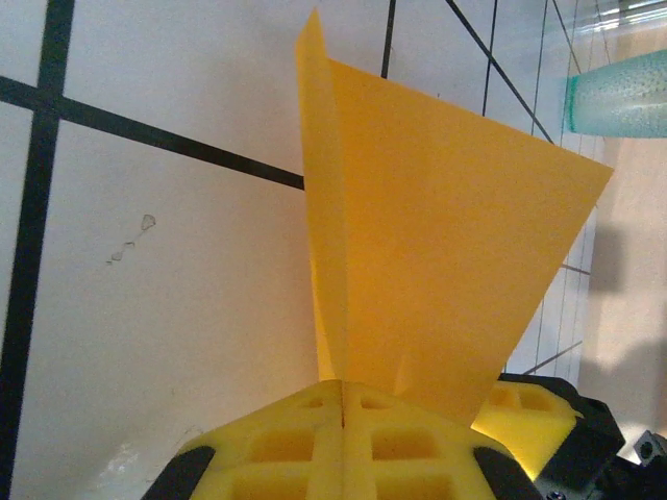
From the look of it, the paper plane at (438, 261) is 11.4 cm from the camera.
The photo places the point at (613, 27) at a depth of 57.8 cm.
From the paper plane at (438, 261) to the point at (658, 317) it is 67.9 cm.
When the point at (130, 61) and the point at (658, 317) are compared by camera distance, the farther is the point at (658, 317).
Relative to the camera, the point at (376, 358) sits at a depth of 11.4 cm.
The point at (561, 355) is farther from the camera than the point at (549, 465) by 34.3 cm.
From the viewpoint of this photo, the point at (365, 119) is 11.3 cm away.
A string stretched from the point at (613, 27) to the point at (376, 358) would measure 69.7 cm.
